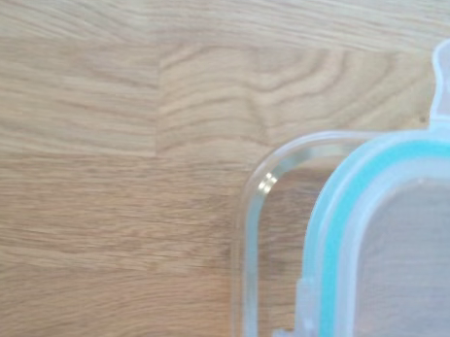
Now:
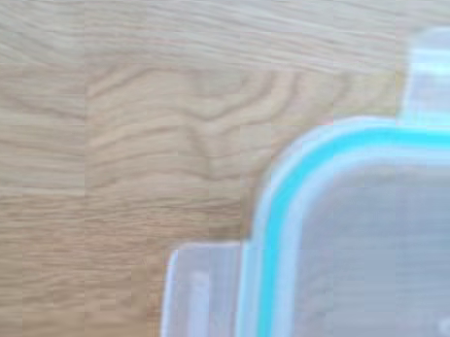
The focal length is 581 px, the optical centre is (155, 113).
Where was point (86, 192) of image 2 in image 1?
[155, 153]
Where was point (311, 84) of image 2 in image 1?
[357, 61]
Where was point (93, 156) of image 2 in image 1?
[162, 121]
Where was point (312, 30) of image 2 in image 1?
[357, 12]
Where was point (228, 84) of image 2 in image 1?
[282, 60]
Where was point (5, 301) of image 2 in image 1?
[82, 248]
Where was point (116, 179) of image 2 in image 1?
[181, 142]
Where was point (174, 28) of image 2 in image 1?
[235, 10]
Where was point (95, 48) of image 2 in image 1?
[166, 26]
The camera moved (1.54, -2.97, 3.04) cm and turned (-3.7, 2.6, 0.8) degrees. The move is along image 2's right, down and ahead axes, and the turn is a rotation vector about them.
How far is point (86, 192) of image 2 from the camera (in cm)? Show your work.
Same point in image 1: (155, 153)
Lens distortion: small
With the camera's turn undone = (155, 153) rotated by (3.7, -2.6, -0.8) degrees = (129, 116)
Parallax in y = 116 - 192 = -76 px
Pixels from centre = 116 - 113 = 3 px
Depth = (focal length * move down - pixels from centre * move ahead) / parallax = (581 * (-2.97) - 3 * 3.04) / (-76) = (-1725.57 - 9.12) / (-76) = -1734.69 / (-76) = 22.8 cm
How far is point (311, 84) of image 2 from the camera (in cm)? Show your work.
Same point in image 1: (357, 61)
Lens distortion: small
With the camera's turn undone = (357, 61) rotated by (3.7, -2.6, -0.8) degrees = (328, 21)
Parallax in y = 21 - 84 = -63 px
Pixels from centre = 21 - 113 = -92 px
Depth = (focal length * move down - pixels from centre * move ahead) / parallax = (581 * (-2.97) - (-92) * 3.04) / (-63) = (-1725.57 - (-279.68)) / (-63) = -1445.89 / (-63) = 23.0 cm
